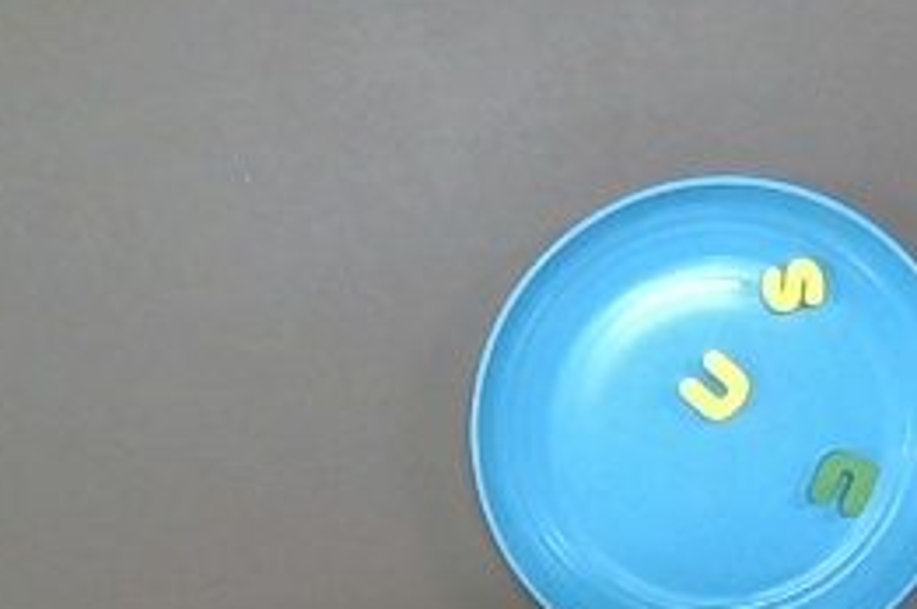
the blue plate z-depth: 55 centimetres.
the blue plate_width: 20 centimetres.
